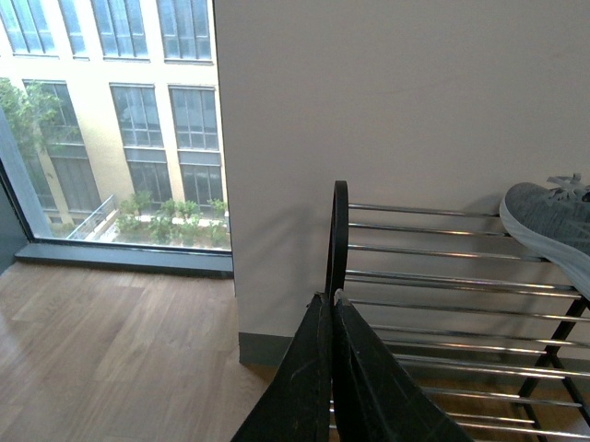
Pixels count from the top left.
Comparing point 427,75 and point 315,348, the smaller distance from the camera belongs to point 315,348.
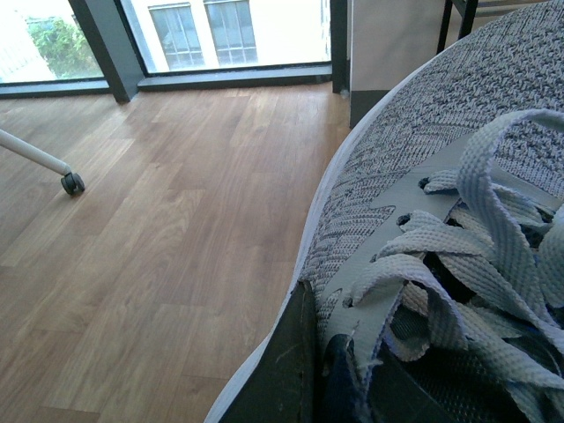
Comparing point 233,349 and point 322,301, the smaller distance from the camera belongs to point 322,301.
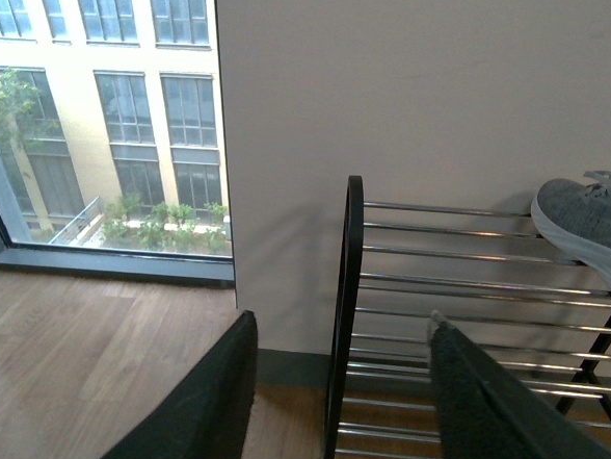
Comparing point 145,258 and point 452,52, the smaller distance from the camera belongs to point 452,52.
